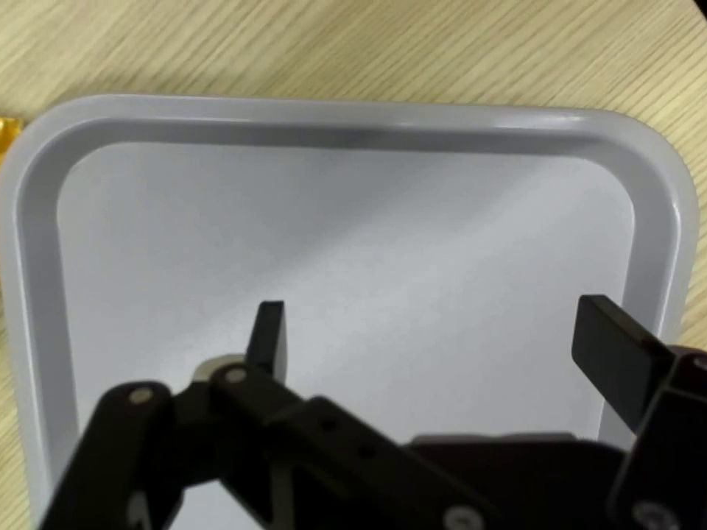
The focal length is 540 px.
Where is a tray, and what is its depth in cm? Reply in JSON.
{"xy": [338, 221], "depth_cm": 25.2}
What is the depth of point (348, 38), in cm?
23.2
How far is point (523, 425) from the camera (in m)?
0.284
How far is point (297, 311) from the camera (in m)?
0.263
